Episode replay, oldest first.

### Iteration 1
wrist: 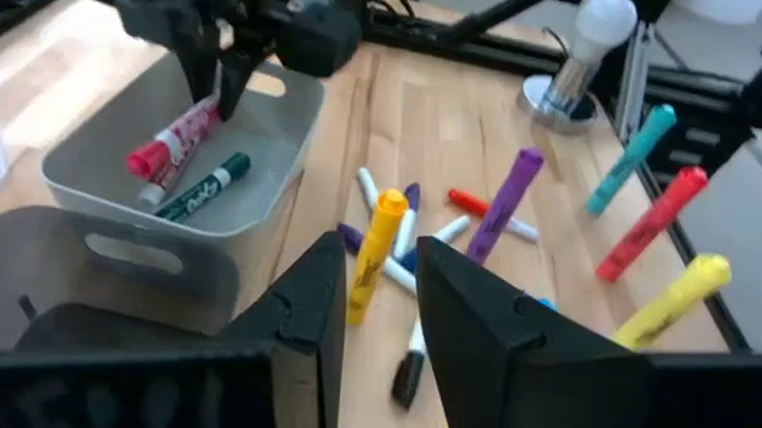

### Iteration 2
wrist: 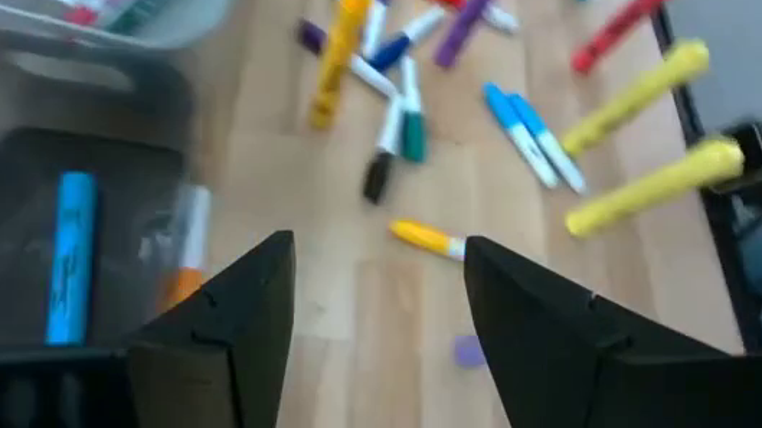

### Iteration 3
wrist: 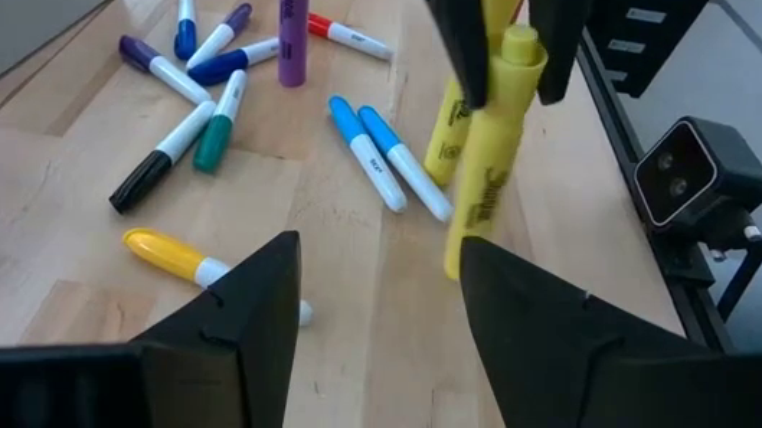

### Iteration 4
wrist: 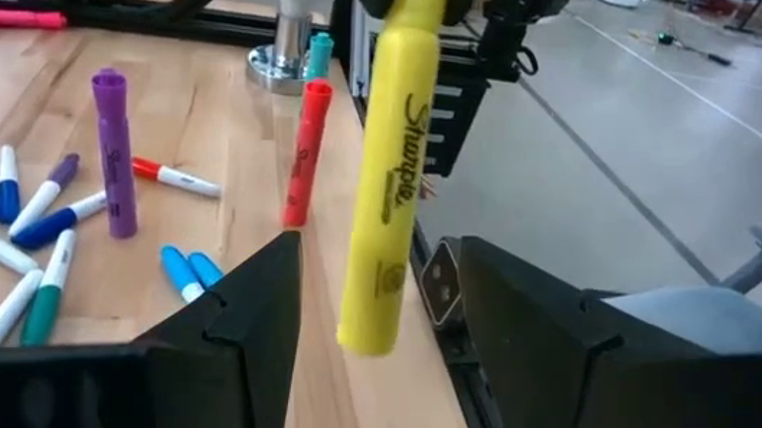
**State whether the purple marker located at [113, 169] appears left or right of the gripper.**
left

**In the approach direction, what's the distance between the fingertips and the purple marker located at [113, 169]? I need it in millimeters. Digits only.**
174

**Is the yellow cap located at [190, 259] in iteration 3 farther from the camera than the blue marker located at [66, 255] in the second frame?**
No

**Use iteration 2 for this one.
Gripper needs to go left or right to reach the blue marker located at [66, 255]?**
left

